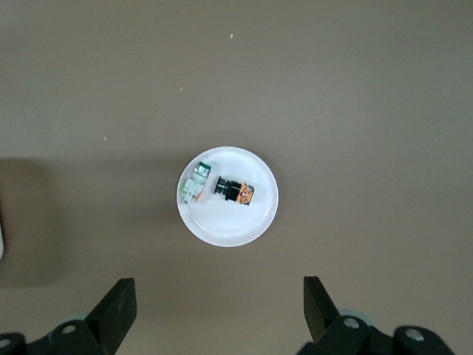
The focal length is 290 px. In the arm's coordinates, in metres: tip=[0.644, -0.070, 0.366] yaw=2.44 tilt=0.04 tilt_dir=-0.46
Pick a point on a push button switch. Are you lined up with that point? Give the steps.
Push button switch: at (193, 185)
Spot straight below the gripper: (238, 187)
Error right in the picture ≈ -0.078 m
Error up in the picture ≈ 0.007 m
Picture right, in the arm's axes = (cos(yaw), sin(yaw)) = (cos(2.44), sin(2.44)) = (-0.764, 0.645)
Picture up, in the arm's axes = (-sin(yaw), cos(yaw)) = (-0.645, -0.764)
Move = error right × picture right + error up × picture up = -0.078 × (-0.764, 0.645) + 0.007 × (-0.645, -0.764) = (0.055, -0.056) m
Goal = tip + move = (0.644, -0.070) + (0.055, -0.056) = (0.699, -0.126) m
Length of the move = √(0.055² + (-0.056)²) = 0.078 m
Lined up (within 0.02 m)? 0.078 ≥ 0.02, so no
